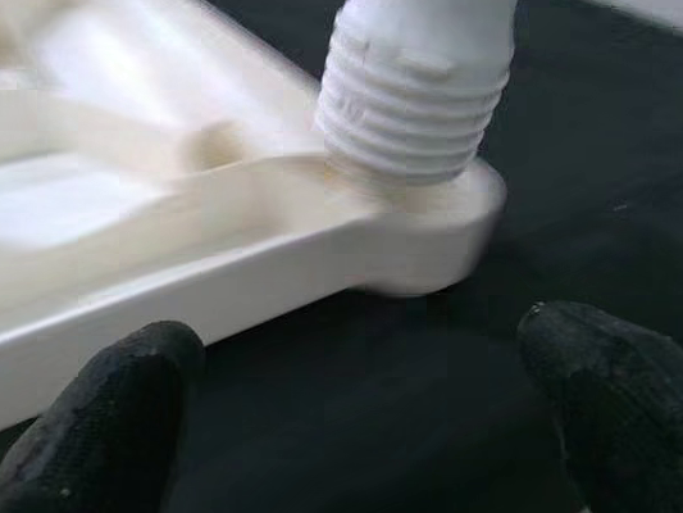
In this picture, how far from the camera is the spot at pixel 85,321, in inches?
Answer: 5.8 inches.
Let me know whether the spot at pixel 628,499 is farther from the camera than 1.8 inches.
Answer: Yes.
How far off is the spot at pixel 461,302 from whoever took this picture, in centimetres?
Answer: 21.9 centimetres.
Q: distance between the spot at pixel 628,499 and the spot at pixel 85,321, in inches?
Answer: 5.4 inches.
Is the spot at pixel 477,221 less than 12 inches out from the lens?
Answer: Yes.
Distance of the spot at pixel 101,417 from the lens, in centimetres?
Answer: 6.6 centimetres.
